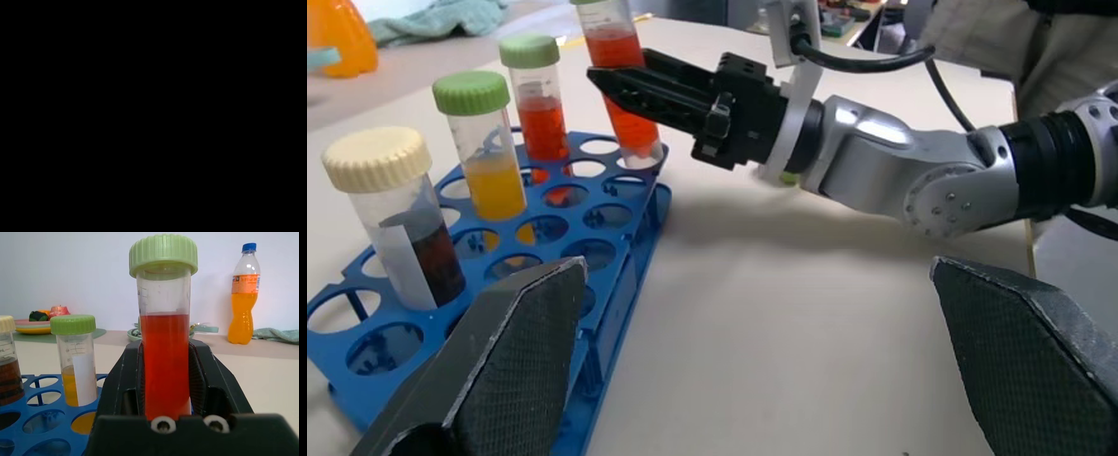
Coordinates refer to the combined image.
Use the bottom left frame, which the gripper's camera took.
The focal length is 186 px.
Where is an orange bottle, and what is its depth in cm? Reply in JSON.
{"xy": [244, 295], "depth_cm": 46.3}
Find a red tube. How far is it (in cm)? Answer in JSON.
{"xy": [164, 357], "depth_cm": 8.4}
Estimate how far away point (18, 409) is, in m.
0.143
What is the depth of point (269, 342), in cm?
50.4
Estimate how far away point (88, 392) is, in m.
0.149
